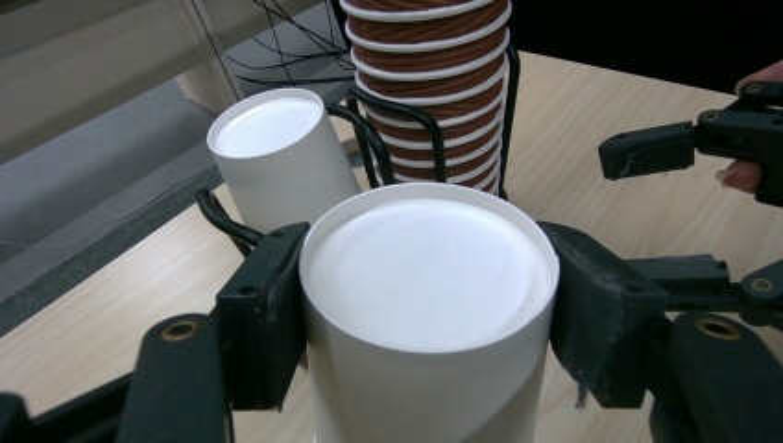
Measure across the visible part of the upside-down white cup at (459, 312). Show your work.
Real span ≈ 4.9 cm
Edge pixels: (307, 312), (551, 312)
Span in the image = 551 - 307 = 244 px
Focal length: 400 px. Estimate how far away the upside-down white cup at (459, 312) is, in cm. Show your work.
Depth = focal length · real span / span in the image = 400 · 4.9 / 244 = 8.0 cm
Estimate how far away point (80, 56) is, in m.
1.165
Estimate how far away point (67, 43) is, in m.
1.132
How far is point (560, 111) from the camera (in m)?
0.390
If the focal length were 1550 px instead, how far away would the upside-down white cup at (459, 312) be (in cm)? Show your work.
Depth = focal length · real span / span in the image = 1550 · 4.9 / 244 = 31.1 cm
